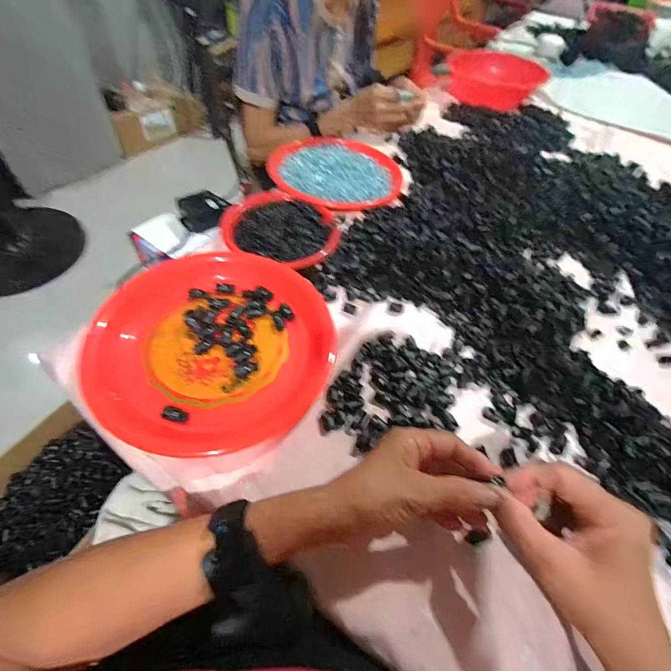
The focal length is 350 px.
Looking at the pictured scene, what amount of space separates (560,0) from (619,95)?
93.0 cm

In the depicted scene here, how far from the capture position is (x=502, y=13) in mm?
1662

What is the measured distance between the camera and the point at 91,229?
1.150 m

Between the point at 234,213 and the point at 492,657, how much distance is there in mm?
542

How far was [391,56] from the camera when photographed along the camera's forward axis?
1286 mm

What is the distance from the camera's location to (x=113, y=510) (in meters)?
0.531

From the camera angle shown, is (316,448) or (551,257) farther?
(551,257)

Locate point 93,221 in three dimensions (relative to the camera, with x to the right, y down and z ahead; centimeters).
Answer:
(-83.5, -39.1, 116.1)

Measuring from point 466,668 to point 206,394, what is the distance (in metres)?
0.306

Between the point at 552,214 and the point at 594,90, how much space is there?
76.5cm

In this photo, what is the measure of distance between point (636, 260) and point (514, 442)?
0.378m

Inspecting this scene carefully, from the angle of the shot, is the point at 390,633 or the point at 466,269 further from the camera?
the point at 466,269

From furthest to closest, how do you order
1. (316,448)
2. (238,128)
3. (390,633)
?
(238,128), (316,448), (390,633)

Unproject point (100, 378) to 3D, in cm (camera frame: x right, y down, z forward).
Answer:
(-23.7, 4.3, 33.7)

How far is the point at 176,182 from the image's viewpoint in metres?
1.242

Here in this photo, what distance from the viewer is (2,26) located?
0.950m

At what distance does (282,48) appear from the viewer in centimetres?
69.4

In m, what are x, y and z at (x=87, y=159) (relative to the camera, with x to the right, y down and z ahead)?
(-0.945, -0.669, 1.286)

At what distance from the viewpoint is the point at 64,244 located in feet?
3.726

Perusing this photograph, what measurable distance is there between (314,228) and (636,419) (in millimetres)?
430

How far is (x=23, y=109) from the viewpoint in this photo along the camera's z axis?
3.531 feet

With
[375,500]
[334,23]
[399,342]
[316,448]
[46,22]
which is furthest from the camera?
[46,22]

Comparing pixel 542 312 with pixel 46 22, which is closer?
pixel 542 312
